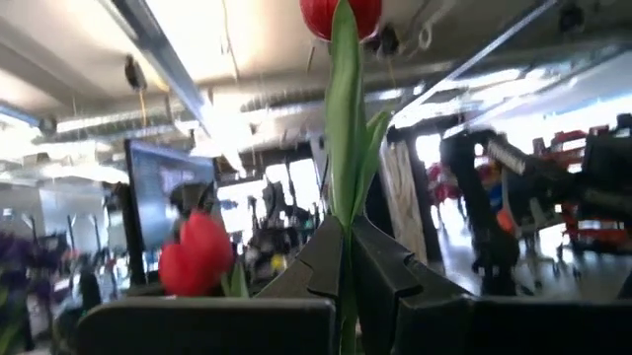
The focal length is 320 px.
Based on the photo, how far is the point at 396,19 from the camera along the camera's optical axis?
3.698 meters

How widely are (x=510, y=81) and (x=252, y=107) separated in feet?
12.647

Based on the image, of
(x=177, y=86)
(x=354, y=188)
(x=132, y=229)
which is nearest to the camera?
(x=354, y=188)

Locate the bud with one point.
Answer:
[367, 14]

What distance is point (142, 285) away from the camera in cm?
120.9

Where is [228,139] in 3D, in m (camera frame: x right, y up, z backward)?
(-1.415, 0.647, -5.024)

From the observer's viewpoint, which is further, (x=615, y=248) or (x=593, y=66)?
(x=593, y=66)

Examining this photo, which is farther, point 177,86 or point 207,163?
point 177,86

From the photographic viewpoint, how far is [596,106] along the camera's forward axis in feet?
14.876

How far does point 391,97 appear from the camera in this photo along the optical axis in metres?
4.664

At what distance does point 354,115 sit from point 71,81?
446.5 cm

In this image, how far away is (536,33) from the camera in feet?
14.063

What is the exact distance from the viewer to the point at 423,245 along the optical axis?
4.049 metres

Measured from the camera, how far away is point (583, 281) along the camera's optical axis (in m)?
2.653

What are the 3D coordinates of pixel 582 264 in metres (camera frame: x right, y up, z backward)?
(2.495, -0.798, -2.993)

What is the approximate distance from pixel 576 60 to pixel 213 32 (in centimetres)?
498.7

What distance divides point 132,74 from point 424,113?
402.4 cm

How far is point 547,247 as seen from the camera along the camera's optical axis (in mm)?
3365
